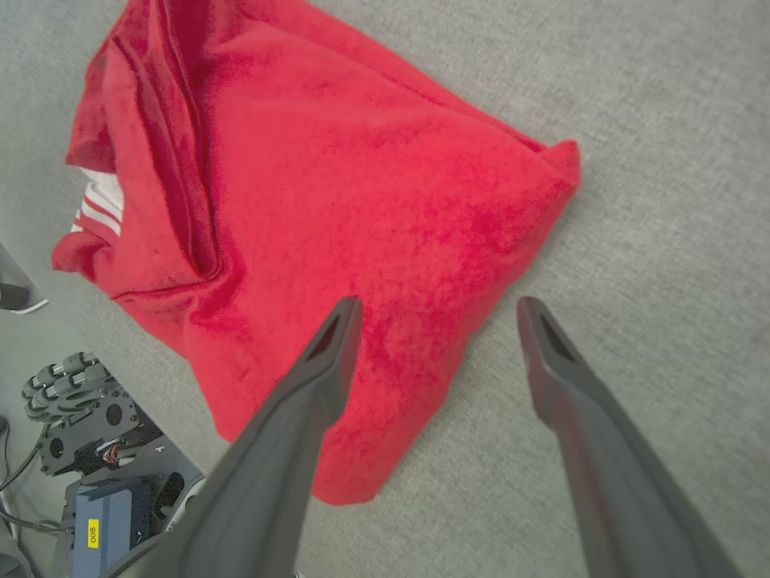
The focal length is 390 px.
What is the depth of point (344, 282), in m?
0.147
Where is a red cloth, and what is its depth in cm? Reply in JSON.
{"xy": [325, 185], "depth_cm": 15.1}
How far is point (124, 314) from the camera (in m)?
0.214
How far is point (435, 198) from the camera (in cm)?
13.6
